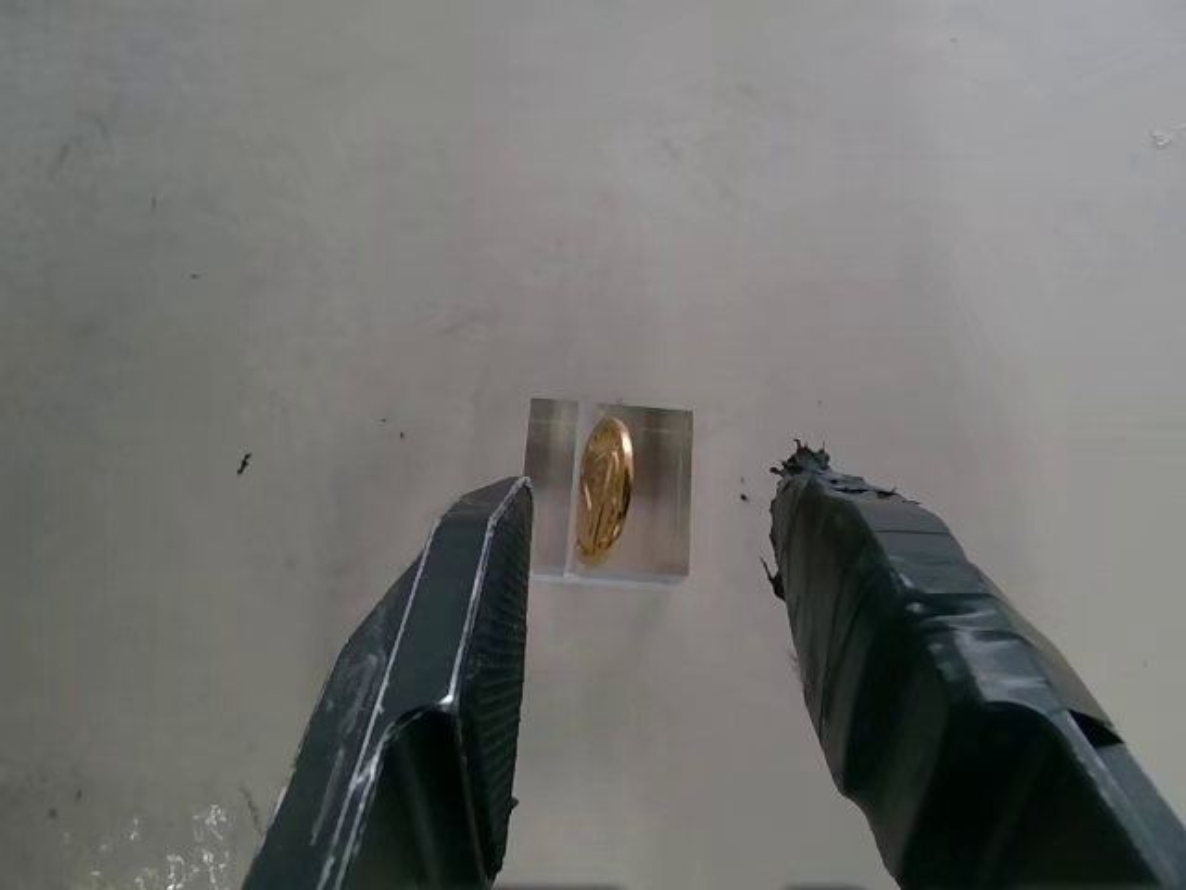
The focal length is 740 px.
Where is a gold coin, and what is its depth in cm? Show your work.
Pixel: (606, 464)
Edges: (600, 563), (611, 417)
Size in pixels = √((611 − 600)² + (563 − 417)²) = 146 px
Actual size ≈ 2.7 cm
Depth = focal length × actual size ÷ size in pixels = 740 × 2.7 ÷ 146 = 13.7 cm
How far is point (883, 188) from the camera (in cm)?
16.6
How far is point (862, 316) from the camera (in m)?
0.152
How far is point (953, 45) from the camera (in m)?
0.185
